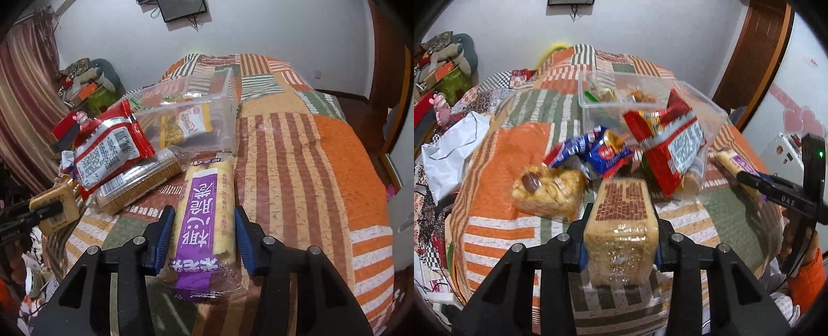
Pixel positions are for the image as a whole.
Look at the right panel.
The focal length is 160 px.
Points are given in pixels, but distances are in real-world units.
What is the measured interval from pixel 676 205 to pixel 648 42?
171.5 cm

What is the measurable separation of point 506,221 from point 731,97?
240.0cm

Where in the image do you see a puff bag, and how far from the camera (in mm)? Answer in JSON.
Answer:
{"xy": [548, 188], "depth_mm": 139}

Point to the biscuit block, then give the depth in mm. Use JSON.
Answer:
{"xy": [622, 227], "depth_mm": 73}

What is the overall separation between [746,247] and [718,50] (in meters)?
2.337

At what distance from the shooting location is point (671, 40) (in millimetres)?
1250

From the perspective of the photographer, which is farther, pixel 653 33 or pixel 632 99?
pixel 653 33

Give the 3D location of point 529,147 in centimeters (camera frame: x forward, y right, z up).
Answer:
(21.8, -14.4, 3.1)

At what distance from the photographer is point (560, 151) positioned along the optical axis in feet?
0.506

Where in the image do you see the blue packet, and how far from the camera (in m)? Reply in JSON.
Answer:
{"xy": [594, 154], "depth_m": 0.157}

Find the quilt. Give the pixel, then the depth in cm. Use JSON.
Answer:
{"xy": [499, 160], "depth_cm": 19.6}

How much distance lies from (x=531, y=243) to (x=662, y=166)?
152 mm

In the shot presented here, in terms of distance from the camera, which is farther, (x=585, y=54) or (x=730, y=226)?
(x=585, y=54)

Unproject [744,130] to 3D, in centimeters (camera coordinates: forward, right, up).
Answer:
(107.2, 109.6, 32.0)

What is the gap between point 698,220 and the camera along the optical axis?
0.157m

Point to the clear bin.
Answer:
(711, 114)

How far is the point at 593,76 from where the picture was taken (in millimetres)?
274

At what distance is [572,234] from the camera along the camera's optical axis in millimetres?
81

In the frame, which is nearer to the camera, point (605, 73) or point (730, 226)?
point (730, 226)

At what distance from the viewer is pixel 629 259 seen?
0.075m

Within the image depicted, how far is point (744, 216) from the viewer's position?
0.167m

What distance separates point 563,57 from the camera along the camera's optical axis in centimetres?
57.1
